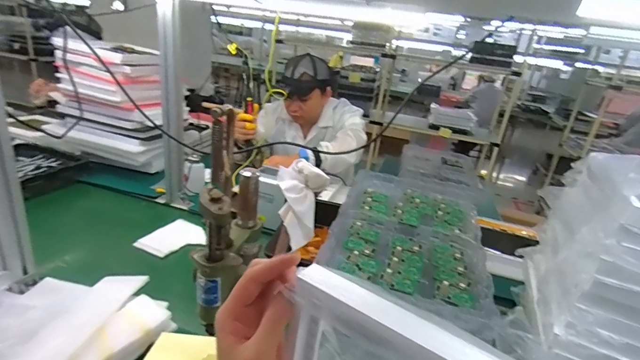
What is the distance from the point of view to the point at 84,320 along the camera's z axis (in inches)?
21.38

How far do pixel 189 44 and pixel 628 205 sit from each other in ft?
3.502

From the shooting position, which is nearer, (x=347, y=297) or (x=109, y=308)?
(x=347, y=297)

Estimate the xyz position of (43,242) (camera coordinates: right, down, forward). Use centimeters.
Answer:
(-68.4, 15.4, 87.7)

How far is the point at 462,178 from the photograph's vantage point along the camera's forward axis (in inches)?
50.22

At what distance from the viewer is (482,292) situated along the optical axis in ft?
1.931

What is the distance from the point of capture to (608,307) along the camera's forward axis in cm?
45.0

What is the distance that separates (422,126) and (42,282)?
7.286 ft

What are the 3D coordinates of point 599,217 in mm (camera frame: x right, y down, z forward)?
(375, 50, 476)

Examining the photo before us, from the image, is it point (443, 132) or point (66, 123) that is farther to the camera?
point (443, 132)

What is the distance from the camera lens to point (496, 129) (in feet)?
7.266

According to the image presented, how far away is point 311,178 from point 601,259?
1.275 feet

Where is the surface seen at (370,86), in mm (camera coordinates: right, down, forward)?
(344, -636, 2418)

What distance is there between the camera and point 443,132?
2.320 metres

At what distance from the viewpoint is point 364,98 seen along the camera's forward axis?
2493mm

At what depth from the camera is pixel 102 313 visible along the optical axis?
0.557 m

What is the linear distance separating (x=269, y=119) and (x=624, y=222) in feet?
3.482

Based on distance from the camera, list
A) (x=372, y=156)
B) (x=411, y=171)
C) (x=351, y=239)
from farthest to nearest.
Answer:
1. (x=372, y=156)
2. (x=411, y=171)
3. (x=351, y=239)

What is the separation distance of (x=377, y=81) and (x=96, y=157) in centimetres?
181.8

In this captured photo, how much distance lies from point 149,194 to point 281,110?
0.537 meters

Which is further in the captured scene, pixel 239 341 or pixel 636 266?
pixel 636 266

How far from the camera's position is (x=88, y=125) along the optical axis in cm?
101.5

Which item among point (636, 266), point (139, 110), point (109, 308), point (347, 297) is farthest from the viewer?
point (139, 110)
